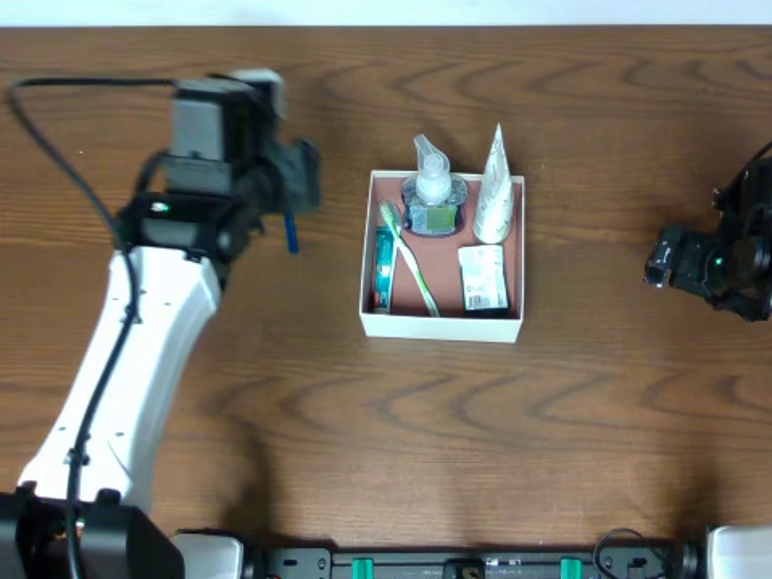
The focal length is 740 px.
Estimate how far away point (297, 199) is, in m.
0.692
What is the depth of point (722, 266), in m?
0.732
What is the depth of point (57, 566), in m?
0.441
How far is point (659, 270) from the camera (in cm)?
80.1
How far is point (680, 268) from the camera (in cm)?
77.5
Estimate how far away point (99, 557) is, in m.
0.395
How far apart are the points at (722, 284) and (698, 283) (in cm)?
4.1
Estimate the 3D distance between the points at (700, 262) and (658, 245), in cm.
4.7
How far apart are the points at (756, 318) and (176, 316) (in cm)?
61.5
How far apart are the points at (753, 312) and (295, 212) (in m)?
0.488
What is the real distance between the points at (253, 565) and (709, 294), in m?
0.537
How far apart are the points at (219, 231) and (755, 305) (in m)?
0.563
